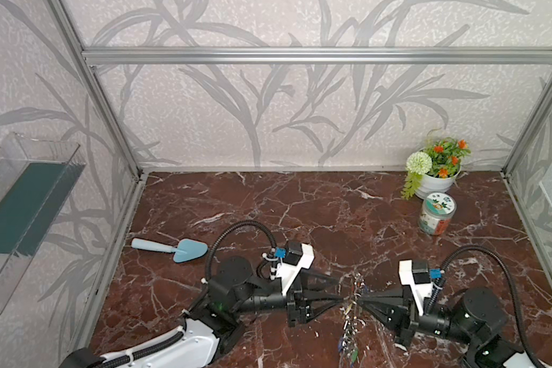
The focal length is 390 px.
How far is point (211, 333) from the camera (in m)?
0.607
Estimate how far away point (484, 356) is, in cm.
62.8
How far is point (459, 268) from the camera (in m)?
1.017
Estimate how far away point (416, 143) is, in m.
1.223
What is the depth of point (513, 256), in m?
1.039
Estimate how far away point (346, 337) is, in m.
0.742
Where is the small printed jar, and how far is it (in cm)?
(437, 209), 103.6 cm
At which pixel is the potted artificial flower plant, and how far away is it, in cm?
(434, 168), 106.6 cm
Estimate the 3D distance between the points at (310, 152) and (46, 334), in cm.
82.8
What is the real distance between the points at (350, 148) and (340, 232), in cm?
29.7
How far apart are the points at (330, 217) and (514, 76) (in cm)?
61.9
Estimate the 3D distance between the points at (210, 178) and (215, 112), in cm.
21.0
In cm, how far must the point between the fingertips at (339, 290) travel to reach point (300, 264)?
11.1
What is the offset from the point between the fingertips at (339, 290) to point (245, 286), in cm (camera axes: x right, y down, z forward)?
-15.8, -2.6, -8.9
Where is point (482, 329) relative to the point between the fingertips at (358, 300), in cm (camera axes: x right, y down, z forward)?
17.5, 1.9, -10.6
